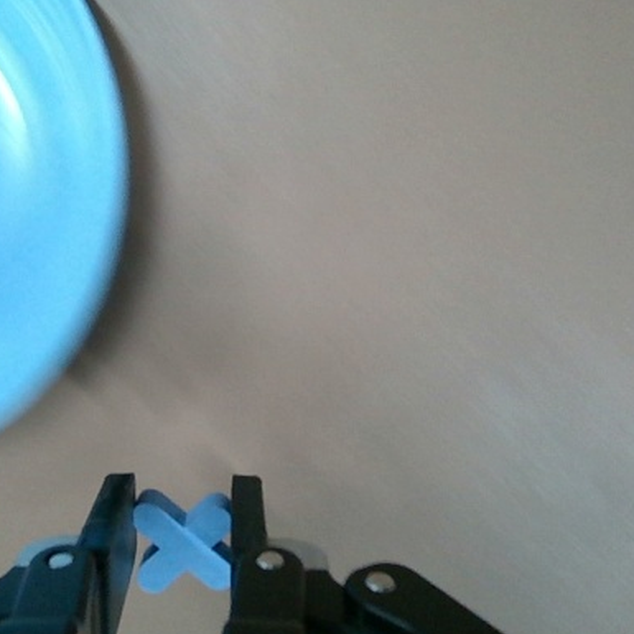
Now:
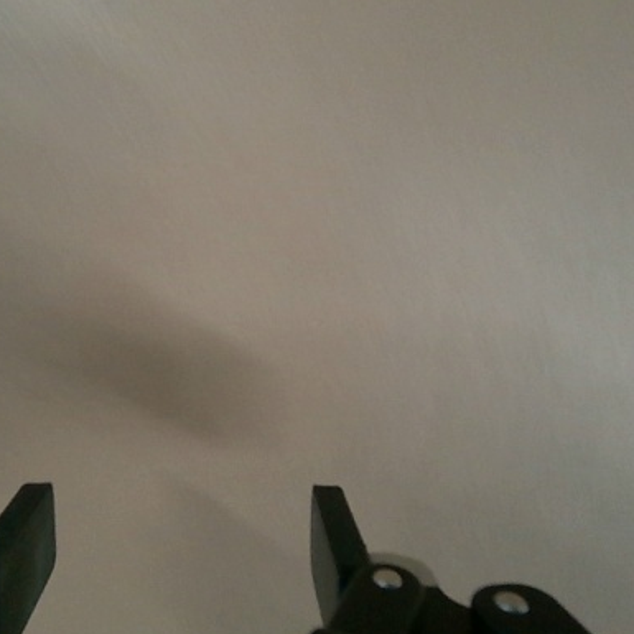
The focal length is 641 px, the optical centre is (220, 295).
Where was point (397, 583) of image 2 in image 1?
on the gripper
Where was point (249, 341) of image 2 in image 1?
out of view
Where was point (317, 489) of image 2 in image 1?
on the gripper
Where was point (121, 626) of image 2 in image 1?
out of view
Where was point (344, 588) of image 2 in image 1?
on the gripper
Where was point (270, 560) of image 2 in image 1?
out of view
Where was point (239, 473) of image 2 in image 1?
out of view
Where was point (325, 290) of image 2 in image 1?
out of view
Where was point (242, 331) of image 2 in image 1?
out of view
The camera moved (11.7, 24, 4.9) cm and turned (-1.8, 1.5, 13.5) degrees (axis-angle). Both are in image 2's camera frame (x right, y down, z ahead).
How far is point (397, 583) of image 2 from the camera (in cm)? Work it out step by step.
Same point in image 1: it moves with the camera, so can't triangulate
Estimated depth ≈ 11.1 cm
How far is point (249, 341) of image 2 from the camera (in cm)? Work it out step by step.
Same point in image 1: out of view, so can't triangulate
Estimated depth ≈ 20.3 cm
